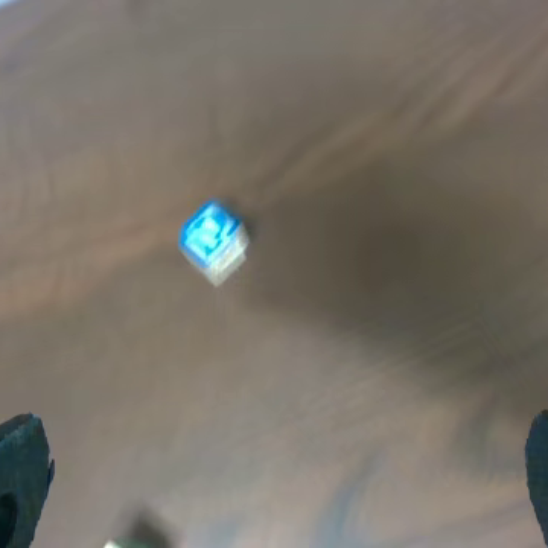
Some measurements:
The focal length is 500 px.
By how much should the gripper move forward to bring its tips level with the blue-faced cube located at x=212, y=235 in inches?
Around 8.8 inches.
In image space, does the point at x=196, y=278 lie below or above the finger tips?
Above.
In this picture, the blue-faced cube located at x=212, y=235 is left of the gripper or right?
Left.
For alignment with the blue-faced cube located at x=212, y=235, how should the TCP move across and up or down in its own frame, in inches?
Left 1.8 inches, down 1.5 inches.
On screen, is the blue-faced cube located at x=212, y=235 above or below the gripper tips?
Above.
